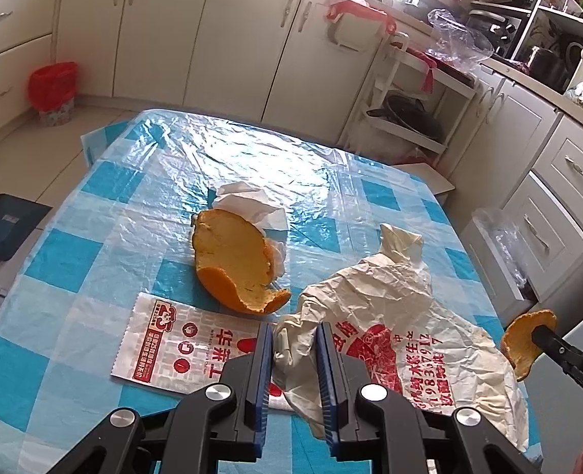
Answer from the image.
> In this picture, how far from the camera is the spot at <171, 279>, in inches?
9.2 inches
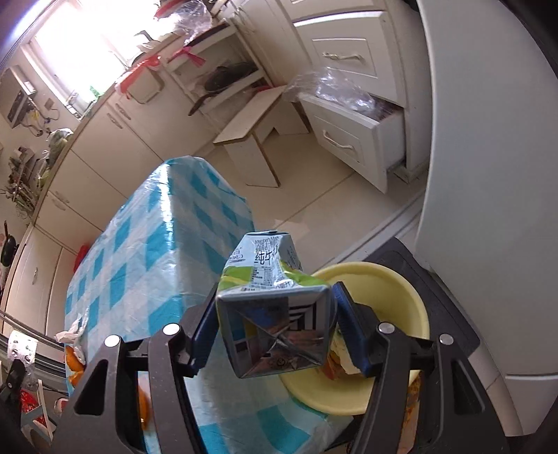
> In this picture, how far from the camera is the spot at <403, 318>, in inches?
10.0 inches
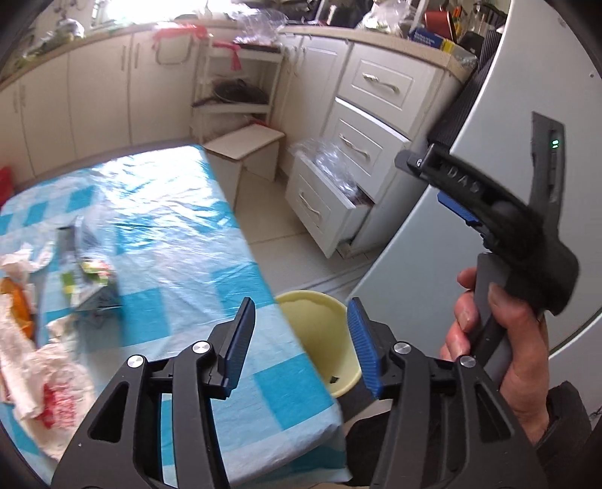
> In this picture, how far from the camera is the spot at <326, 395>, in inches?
6.7 inches
